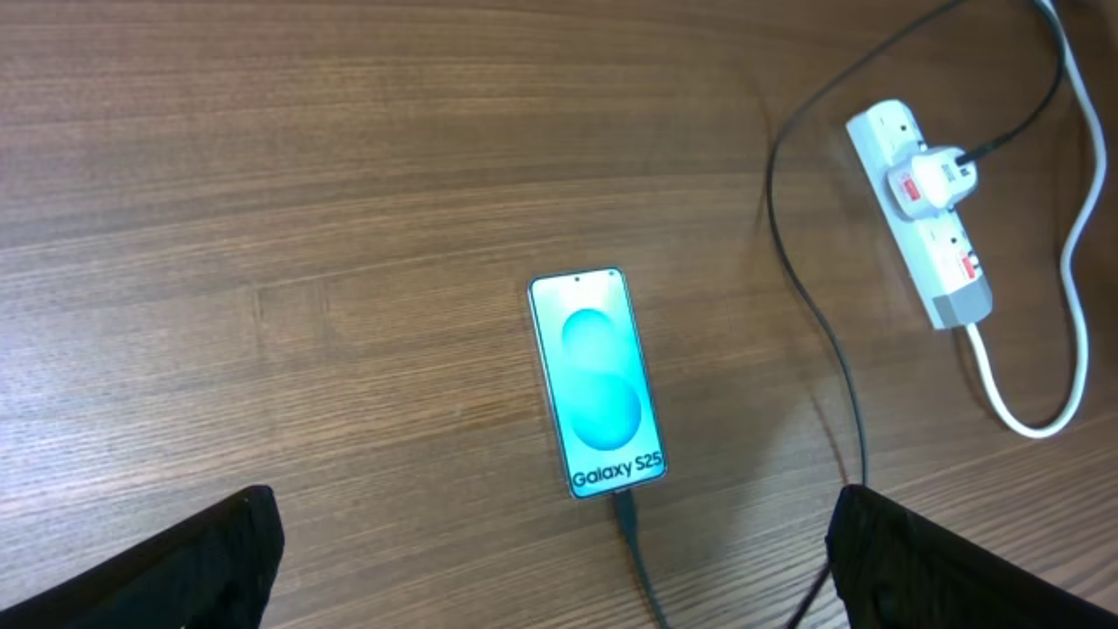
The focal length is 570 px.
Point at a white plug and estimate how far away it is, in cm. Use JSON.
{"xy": [933, 182], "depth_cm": 45.0}
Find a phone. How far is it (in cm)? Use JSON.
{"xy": [600, 393], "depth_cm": 37.6}
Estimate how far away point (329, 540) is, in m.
0.317
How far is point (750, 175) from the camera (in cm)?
46.5
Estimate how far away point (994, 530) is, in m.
0.474
